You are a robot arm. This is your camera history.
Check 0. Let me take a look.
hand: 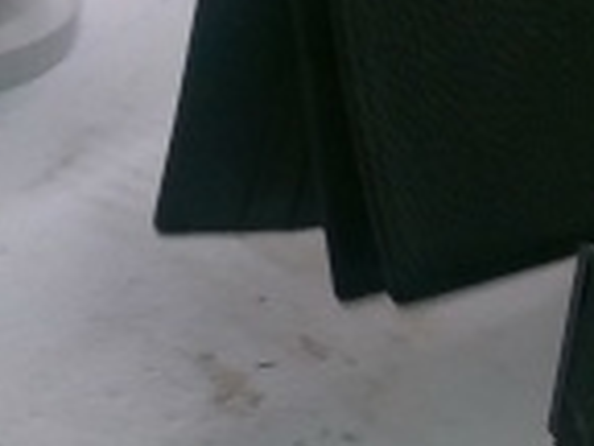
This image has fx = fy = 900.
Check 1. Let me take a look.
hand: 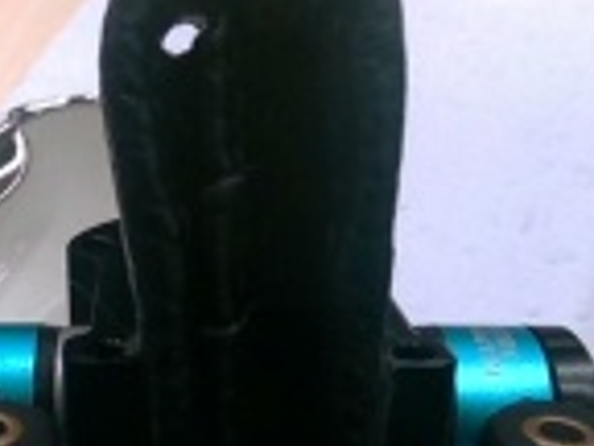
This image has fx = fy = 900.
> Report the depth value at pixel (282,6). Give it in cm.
about 7.1 centimetres
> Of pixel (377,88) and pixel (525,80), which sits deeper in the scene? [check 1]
pixel (525,80)
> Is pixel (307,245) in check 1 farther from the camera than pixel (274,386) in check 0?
no
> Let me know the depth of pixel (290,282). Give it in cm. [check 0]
about 26.6 centimetres
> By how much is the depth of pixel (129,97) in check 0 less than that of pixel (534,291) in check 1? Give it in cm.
6.9 centimetres
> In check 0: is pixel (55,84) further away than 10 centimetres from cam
yes
